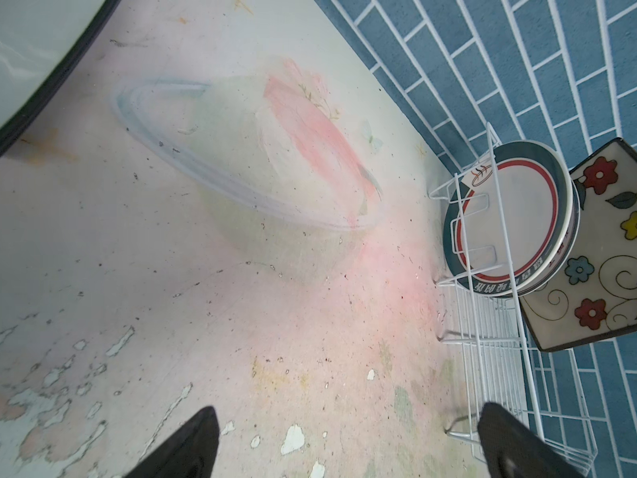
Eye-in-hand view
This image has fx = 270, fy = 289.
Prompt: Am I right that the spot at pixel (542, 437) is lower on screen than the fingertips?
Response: yes

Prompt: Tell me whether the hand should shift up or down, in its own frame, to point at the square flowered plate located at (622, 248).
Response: down

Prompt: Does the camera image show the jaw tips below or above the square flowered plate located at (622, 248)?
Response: below

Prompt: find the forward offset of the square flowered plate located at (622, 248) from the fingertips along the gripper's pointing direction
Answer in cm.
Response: about 22.1cm

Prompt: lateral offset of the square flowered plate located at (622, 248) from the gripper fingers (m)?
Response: right 0.319m

